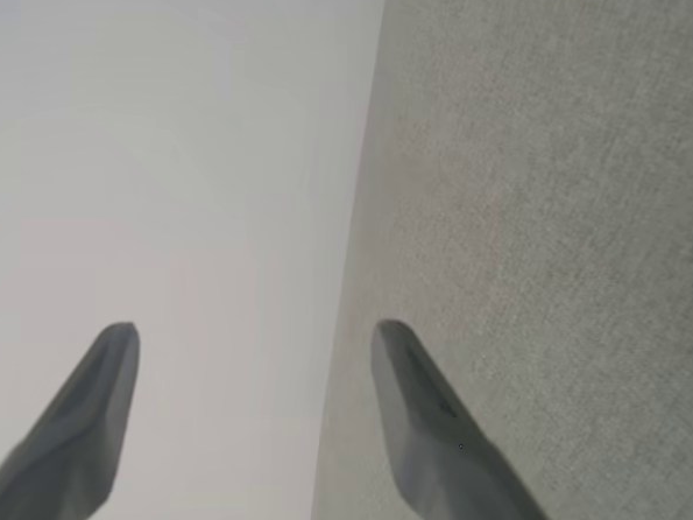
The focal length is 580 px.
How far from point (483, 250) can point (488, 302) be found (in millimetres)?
22

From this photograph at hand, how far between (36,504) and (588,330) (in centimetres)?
16.7

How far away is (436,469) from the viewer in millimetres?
83

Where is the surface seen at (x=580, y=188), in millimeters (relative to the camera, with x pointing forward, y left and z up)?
(190, -71, 22)

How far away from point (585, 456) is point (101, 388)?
162 mm

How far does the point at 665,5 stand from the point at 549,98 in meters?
0.05

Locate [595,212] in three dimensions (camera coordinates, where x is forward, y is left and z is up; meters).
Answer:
(0.185, -0.073, 0.014)

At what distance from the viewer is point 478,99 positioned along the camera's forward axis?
0.26 meters

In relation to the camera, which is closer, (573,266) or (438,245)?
(573,266)

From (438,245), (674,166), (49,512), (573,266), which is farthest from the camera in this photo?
(438,245)

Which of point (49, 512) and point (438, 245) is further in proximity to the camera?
point (438, 245)

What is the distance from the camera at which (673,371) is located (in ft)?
0.54

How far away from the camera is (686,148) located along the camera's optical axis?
15.4cm

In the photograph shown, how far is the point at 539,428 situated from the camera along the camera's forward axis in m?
0.22

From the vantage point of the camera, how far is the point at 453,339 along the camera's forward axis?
0.28 m

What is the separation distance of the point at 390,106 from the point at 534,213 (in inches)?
7.47

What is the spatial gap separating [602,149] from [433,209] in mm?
132

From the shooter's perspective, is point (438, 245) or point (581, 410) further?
point (438, 245)

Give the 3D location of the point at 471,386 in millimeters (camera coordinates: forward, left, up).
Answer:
(265, -53, -55)

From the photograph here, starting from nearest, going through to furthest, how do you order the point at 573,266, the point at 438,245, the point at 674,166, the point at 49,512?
the point at 49,512, the point at 674,166, the point at 573,266, the point at 438,245

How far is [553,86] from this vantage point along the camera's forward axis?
0.659 feet

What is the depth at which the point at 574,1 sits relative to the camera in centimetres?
18.9

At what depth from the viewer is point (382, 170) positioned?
1.317 ft
